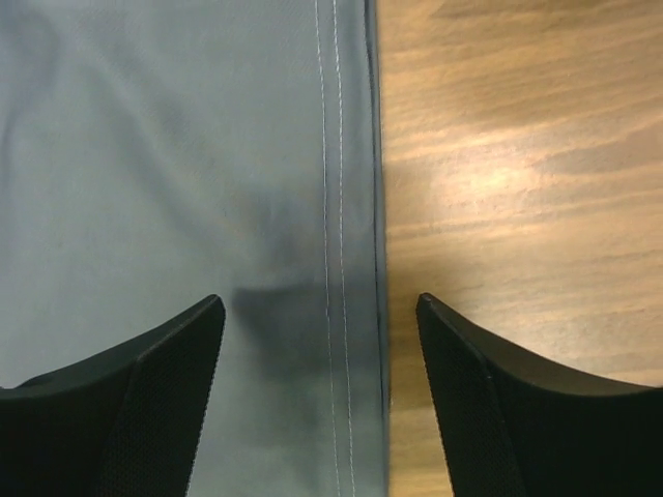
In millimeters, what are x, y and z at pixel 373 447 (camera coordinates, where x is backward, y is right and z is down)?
(-160, 15, 78)

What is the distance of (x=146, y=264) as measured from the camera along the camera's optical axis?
0.166 m

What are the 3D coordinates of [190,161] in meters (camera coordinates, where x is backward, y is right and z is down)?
(-0.159, -0.057, -0.035)

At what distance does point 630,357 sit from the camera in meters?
0.144

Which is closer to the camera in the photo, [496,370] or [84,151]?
[496,370]

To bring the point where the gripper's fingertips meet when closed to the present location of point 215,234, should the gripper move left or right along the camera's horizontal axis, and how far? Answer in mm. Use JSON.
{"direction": "left", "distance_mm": 41}

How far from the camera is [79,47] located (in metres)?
0.161

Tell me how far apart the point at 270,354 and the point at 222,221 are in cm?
5.6

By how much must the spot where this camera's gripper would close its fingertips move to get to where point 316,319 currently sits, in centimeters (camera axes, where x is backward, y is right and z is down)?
(-0.9, -0.1, 0.7)

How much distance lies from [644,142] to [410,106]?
0.080 metres

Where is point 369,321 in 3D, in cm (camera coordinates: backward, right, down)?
(-15.6, 1.3, 2.7)

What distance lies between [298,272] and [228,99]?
7.1 cm

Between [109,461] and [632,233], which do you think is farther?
[632,233]

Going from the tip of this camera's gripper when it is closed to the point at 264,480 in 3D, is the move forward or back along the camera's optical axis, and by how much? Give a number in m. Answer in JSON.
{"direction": "forward", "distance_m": 0.020}

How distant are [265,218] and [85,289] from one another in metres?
0.086

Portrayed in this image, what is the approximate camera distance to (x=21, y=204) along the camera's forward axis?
17.2 cm

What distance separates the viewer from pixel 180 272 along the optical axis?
16.5 centimetres

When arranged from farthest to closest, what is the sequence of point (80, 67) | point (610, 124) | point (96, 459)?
point (80, 67)
point (610, 124)
point (96, 459)

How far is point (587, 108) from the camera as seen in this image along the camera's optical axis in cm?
13.8

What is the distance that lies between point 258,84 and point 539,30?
0.100 meters

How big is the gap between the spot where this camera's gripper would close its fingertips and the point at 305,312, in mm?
12

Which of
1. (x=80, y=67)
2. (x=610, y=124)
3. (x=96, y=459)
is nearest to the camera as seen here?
(x=96, y=459)

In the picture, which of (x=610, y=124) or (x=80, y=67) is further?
(x=80, y=67)

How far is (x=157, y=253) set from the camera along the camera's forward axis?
0.542ft

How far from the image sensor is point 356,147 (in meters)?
0.150

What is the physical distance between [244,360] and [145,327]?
45 millimetres

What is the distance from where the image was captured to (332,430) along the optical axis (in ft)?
0.528
